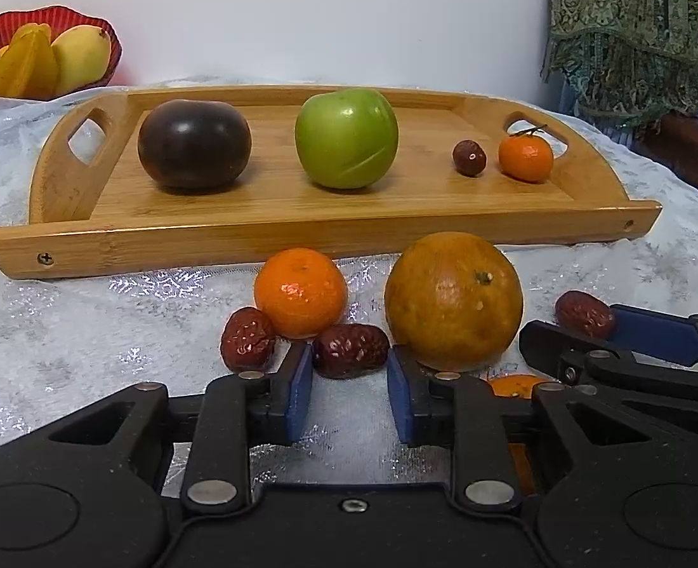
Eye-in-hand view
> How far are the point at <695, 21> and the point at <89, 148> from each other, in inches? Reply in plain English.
Straight-line distance, the point at <695, 21> to the point at <89, 148>: 40.8 in.
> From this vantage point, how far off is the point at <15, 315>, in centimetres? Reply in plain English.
The distance between the lens and the point at <15, 315> is 17.3 cm.
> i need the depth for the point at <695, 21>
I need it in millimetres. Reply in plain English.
The point at <695, 21> appears at a camera distance of 644 mm.
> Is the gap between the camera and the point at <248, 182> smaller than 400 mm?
Yes
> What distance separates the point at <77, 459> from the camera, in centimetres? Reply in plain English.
The camera is separated from the point at <77, 459> by 6.4 cm.
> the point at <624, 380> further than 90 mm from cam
Yes
